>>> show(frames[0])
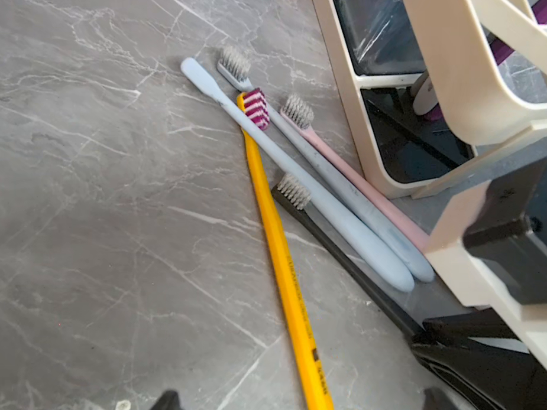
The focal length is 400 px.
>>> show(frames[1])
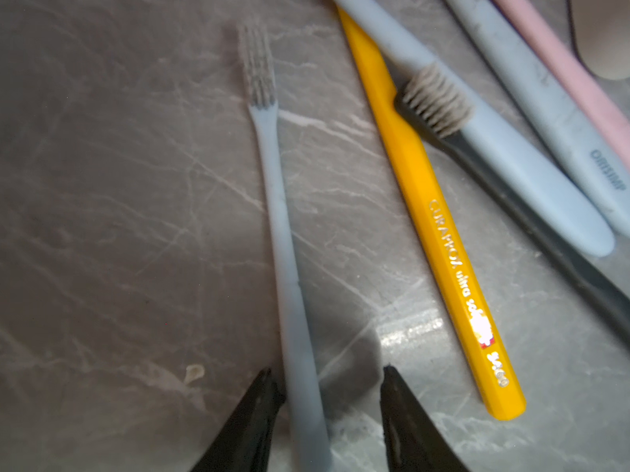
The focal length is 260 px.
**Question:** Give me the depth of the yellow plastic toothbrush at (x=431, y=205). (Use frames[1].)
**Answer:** roughly 3 inches

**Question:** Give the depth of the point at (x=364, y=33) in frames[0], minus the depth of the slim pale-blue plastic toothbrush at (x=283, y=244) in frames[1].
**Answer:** 7 inches

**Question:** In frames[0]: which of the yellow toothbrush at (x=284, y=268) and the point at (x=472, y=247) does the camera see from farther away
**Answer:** the yellow toothbrush at (x=284, y=268)

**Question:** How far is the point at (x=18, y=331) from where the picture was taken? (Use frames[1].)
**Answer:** roughly 4 inches

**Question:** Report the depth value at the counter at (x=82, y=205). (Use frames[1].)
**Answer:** roughly 4 inches

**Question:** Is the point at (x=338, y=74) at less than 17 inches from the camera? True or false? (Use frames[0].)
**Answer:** true

